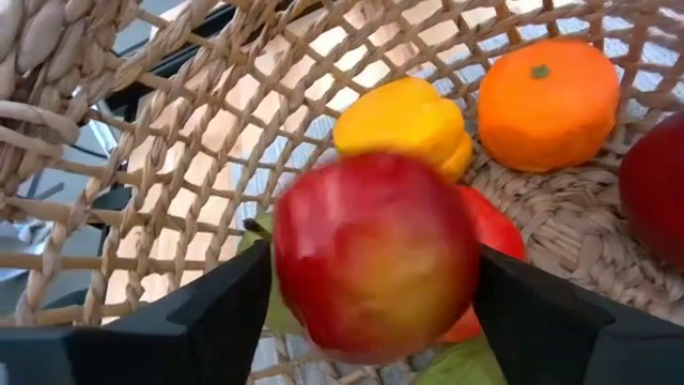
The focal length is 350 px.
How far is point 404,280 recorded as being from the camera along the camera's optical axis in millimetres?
81

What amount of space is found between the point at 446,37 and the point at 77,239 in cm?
39.1

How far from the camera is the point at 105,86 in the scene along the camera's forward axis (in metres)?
0.130

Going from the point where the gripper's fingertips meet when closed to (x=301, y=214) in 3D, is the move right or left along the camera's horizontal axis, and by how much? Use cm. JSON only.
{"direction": "left", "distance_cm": 2.0}

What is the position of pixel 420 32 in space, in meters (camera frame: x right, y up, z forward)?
(0.049, 0.098, 0.208)

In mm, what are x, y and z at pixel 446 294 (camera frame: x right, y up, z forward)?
(26, -24, 83)

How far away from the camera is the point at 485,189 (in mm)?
220

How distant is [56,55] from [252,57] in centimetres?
8.6

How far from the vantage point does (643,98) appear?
7.89 inches

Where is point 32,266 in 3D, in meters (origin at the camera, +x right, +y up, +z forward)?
(-0.120, -0.028, 0.133)

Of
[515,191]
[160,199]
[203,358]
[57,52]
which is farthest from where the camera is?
[515,191]

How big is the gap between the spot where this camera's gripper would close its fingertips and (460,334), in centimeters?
7.3

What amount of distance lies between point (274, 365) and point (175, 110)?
0.155 metres

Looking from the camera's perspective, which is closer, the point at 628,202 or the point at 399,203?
the point at 399,203

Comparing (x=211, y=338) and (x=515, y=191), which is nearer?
(x=211, y=338)

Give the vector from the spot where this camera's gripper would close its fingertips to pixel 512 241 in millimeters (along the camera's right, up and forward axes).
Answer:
(64, -1, 39)

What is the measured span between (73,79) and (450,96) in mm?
218

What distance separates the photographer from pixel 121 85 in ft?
0.442

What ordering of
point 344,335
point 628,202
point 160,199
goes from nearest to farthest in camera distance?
point 344,335, point 628,202, point 160,199

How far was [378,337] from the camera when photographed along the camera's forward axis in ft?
0.274

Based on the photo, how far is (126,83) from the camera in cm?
13.6

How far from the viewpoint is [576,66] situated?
0.174 m

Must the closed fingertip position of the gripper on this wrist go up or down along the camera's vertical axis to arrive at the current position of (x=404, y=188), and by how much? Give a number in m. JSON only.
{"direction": "up", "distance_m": 0.020}

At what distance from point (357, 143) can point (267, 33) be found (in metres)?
0.074

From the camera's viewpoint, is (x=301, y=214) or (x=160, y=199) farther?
(x=160, y=199)

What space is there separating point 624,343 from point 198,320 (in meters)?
0.069

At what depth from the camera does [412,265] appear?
0.081 meters
